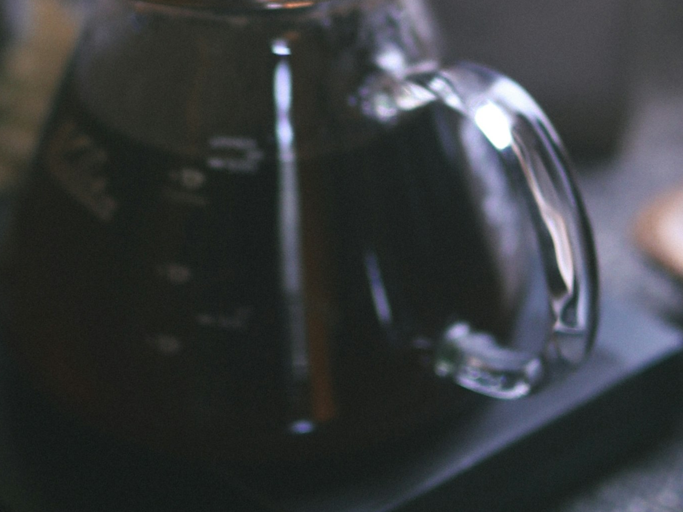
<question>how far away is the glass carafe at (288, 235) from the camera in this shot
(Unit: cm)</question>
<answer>About 82.2 cm.</answer>
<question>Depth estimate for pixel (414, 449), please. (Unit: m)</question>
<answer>About 0.853 m.</answer>
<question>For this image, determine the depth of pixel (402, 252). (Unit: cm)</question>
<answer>About 83.2 cm.</answer>
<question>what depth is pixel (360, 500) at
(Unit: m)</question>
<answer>About 0.837 m.</answer>
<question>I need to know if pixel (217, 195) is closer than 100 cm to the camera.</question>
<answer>Yes.</answer>
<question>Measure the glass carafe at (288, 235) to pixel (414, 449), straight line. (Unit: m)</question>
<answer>About 0.063 m.</answer>
